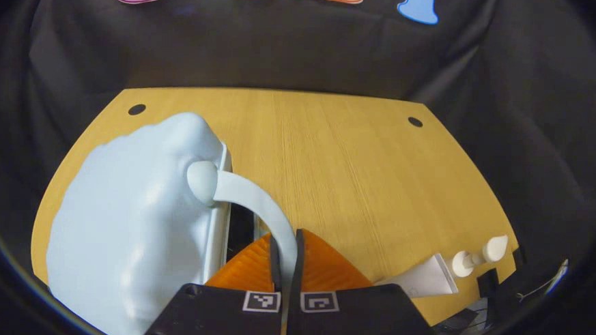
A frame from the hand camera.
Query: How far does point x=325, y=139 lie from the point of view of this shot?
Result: 49.9 centimeters.
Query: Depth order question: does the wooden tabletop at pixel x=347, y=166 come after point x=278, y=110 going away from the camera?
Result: No.
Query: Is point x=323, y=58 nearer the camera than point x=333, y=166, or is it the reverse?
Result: That's point x=333, y=166.
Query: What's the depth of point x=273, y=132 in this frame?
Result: I'd estimate 49.1 centimeters.
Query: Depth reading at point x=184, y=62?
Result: Roughly 49.2 centimeters.
